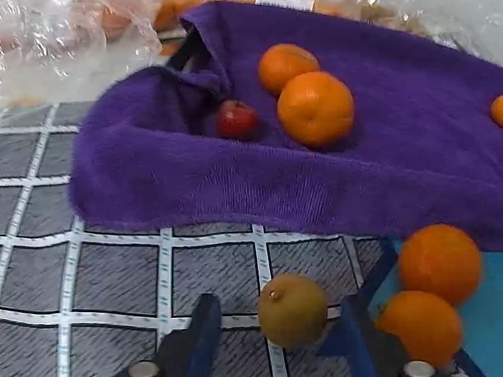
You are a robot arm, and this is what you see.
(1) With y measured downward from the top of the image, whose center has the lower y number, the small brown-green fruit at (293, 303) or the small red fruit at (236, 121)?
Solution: the small red fruit
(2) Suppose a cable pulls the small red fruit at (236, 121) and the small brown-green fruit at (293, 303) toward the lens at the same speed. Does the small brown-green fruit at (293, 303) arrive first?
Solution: yes
